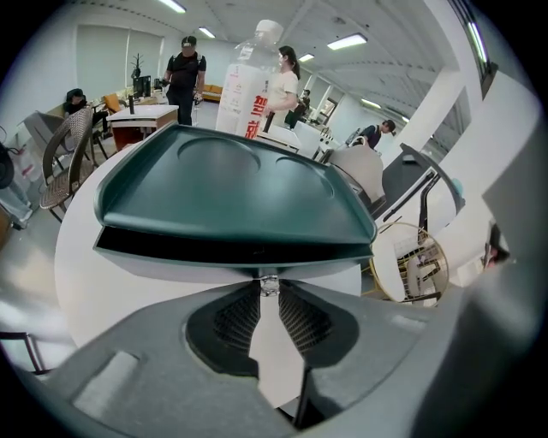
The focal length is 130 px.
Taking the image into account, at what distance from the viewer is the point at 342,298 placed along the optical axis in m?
0.066

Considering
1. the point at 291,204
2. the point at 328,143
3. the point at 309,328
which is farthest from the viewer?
the point at 328,143

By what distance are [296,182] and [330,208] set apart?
0.160ft

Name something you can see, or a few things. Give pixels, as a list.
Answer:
- drawer (188, 263)
- bottle (249, 77)

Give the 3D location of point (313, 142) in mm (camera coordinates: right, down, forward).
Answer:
(1200, -2080, 3248)

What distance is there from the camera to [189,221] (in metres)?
0.071

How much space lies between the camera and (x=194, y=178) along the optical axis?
0.293 ft

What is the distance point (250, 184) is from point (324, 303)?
10.3cm

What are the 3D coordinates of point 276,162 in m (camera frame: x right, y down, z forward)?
(0.007, -0.064, 0.149)

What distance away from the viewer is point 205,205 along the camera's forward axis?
8.1 centimetres

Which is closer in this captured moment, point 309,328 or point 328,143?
point 309,328

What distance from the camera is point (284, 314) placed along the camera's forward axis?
98mm

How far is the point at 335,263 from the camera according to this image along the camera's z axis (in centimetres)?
11.5

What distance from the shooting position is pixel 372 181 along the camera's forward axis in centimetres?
79.2

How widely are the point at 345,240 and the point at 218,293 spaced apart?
0.407 ft

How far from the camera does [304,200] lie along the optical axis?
13.3cm

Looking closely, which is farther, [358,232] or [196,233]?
[358,232]
